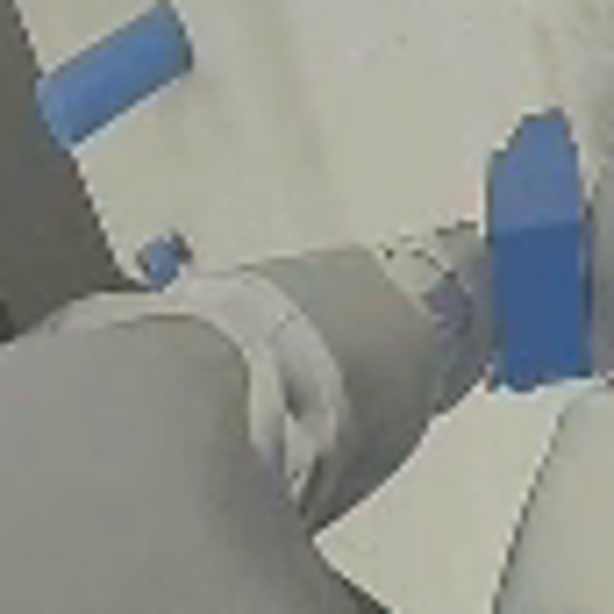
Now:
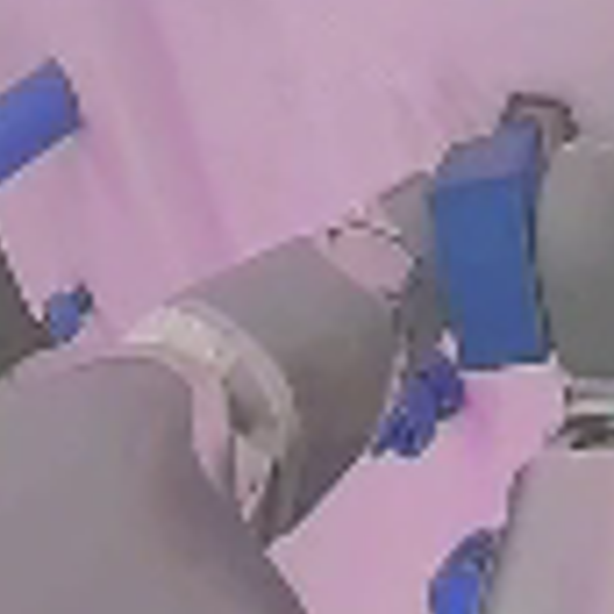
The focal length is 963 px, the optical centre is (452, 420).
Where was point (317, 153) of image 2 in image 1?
[444, 88]
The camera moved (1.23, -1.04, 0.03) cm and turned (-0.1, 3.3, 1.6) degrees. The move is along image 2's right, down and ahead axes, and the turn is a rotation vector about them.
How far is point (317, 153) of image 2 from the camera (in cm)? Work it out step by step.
In image 1: (444, 88)
Lens distortion: too large to triangulate
Depth by eye ≈ 18.2 cm
